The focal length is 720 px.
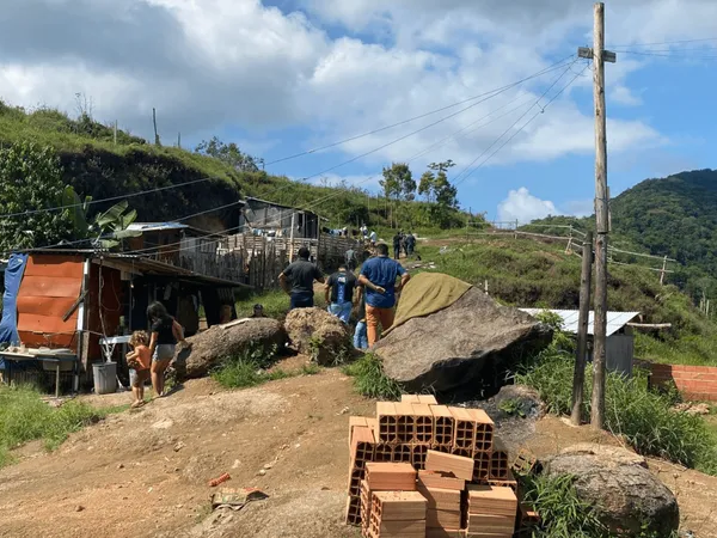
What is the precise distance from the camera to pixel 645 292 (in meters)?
33.1

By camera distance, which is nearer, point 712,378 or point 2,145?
point 712,378

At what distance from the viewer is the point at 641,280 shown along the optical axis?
34709mm

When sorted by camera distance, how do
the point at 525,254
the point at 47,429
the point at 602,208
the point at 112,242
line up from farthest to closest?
the point at 525,254
the point at 112,242
the point at 47,429
the point at 602,208

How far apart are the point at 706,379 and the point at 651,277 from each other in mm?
23714

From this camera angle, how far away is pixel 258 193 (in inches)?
1777

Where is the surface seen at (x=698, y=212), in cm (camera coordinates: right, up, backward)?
(3420, 573, -7451)

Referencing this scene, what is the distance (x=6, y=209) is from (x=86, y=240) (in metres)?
3.09

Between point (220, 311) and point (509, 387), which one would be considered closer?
point (509, 387)

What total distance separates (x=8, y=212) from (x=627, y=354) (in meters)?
17.4

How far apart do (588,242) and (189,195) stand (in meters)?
29.5

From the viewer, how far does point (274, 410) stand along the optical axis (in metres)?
8.98

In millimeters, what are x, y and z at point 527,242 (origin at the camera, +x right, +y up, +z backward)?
(9591, 1531, -41466)

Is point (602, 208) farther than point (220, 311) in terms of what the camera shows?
No

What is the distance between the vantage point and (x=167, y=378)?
11067 mm

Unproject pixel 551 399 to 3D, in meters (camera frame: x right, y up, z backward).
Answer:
(2.25, -1.53, -8.54)

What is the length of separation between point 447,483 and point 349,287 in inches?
272

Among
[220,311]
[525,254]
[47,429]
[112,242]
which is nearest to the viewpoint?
[47,429]

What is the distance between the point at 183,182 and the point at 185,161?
4.82ft

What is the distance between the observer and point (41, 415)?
1022cm

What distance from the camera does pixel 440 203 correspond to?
5204 cm

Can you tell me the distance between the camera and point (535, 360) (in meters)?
8.98

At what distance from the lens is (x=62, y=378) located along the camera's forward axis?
12.9 m
